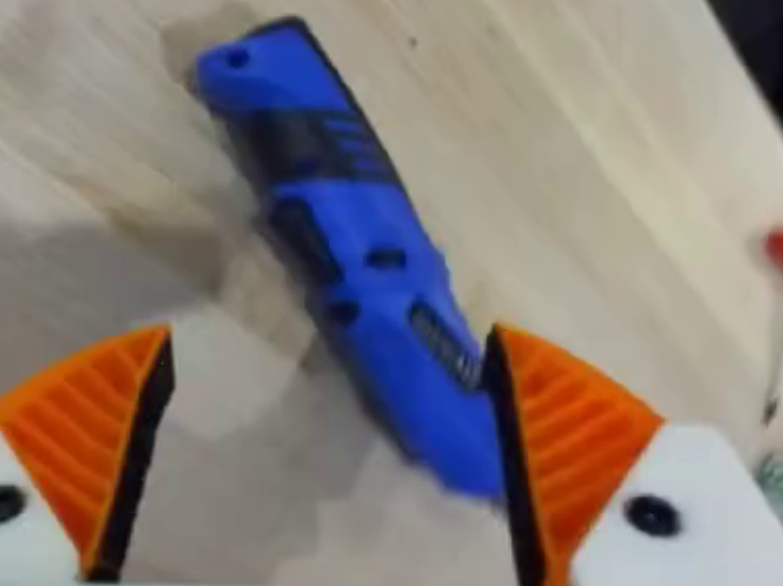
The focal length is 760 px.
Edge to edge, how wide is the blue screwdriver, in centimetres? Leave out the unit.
4.9

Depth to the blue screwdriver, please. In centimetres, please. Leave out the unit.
26.3

